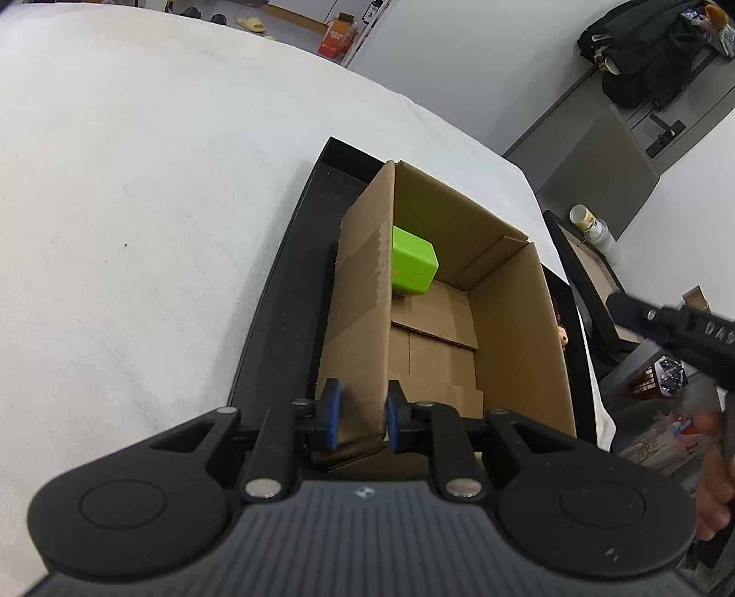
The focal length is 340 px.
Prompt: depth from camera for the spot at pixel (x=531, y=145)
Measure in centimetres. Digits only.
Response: 148.0

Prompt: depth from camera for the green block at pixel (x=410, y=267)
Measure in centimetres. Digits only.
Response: 26.3

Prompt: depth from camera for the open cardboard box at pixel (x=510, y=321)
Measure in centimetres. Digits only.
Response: 27.9

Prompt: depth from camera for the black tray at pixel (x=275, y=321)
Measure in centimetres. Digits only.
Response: 24.1

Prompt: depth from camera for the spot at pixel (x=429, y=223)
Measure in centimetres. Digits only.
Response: 27.7

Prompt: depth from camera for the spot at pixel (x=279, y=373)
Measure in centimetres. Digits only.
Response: 22.4

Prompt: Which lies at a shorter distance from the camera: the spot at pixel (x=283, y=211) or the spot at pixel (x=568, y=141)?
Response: spot at pixel (x=283, y=211)

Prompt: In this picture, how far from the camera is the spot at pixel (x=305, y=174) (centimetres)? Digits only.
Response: 34.5

